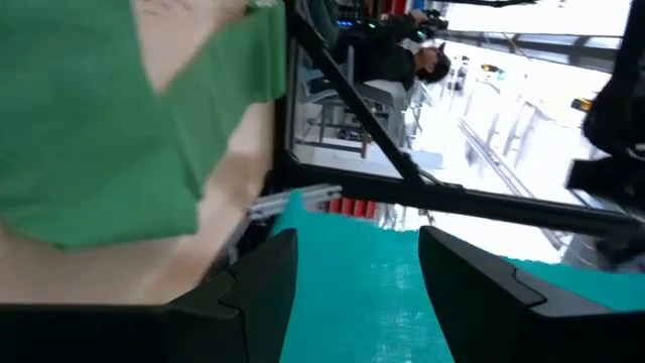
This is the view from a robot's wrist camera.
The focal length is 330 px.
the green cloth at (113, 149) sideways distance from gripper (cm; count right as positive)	-12.3
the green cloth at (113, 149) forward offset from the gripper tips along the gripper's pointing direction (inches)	2.8
